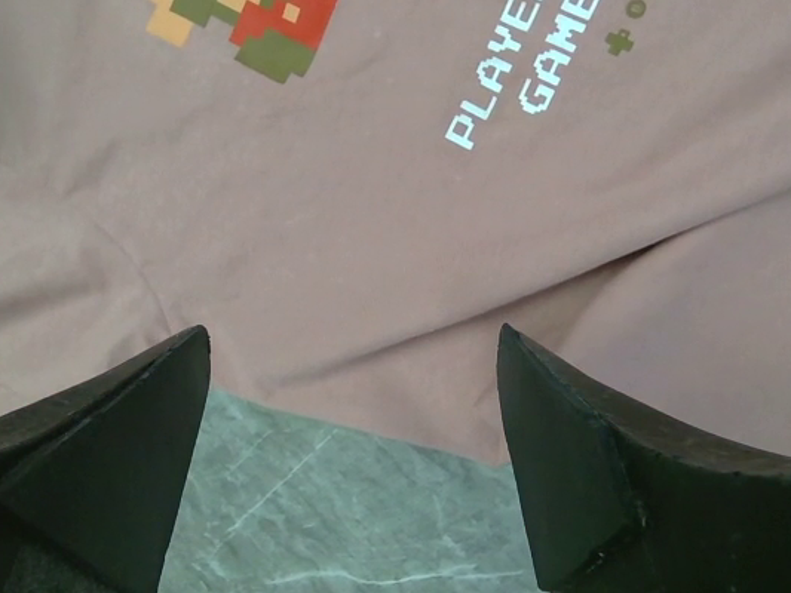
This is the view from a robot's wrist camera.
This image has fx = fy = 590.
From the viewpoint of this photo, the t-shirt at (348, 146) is 10 inches away.
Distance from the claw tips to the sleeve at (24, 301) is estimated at 10 inches.
